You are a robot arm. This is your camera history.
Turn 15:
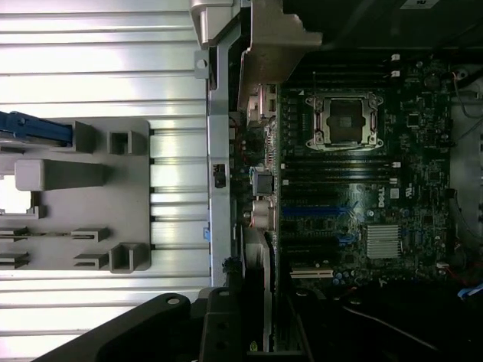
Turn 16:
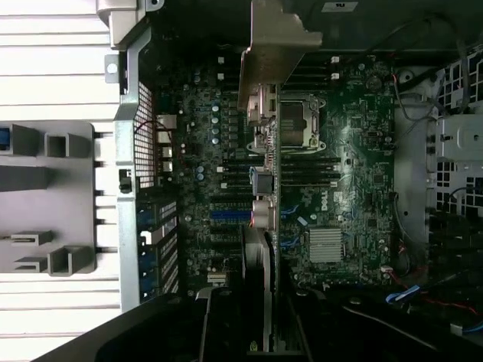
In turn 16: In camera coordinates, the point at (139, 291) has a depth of 25 centimetres.
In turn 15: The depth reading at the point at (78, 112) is 41 centimetres.
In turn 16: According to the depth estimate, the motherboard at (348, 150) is 40 centimetres from the camera.
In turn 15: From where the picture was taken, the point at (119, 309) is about 42 centimetres away.
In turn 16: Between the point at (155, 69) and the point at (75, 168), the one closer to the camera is the point at (155, 69).
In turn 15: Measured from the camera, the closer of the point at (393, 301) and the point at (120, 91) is the point at (393, 301).
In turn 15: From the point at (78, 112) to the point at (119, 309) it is 28 centimetres.
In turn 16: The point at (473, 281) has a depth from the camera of 33 centimetres.
